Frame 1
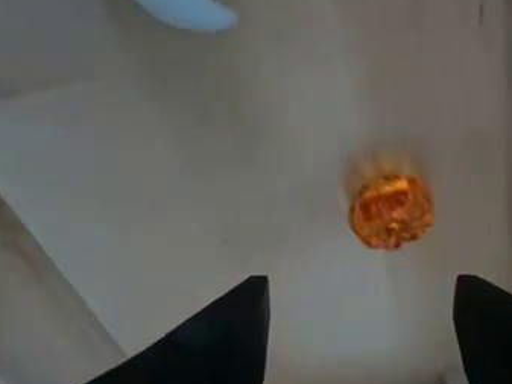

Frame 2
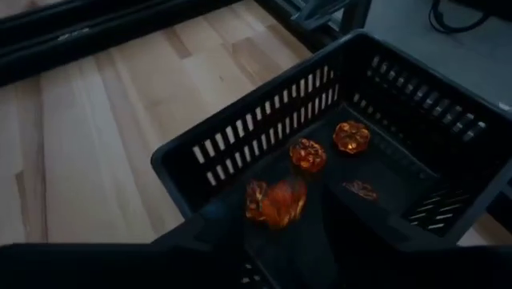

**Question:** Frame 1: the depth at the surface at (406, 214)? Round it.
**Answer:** 13 cm

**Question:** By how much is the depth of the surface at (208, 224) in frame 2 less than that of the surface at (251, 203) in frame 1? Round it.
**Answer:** 7 cm

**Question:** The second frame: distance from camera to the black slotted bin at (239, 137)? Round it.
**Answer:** 15 cm

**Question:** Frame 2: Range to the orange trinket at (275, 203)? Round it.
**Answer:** 14 cm

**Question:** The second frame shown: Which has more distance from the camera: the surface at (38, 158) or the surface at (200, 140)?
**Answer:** the surface at (38, 158)

